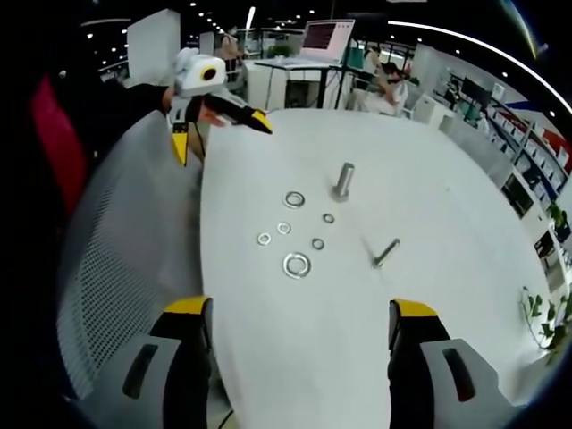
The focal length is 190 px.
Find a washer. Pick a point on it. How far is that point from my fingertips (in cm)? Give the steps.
Where the fingertips would meet: pixel (298, 304), depth: about 12.5 cm
Washer: pixel (297, 265), depth: about 23.7 cm
Ahead = object depth - fingertip depth = 23.7 - 12.5 = 11.2 cm
Right of the fingertips: about 0.2 cm
Down from the fingertips: about -0.1 cm
Straight-line distance = sqrt(ahead^2 + right^2 + down^2) = sqrt(11.2^2 + 0.2^2 + (-0.1)^2) = 11.2 cm
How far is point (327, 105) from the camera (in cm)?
190.7
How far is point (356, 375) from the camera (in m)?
0.15
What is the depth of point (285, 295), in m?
0.21
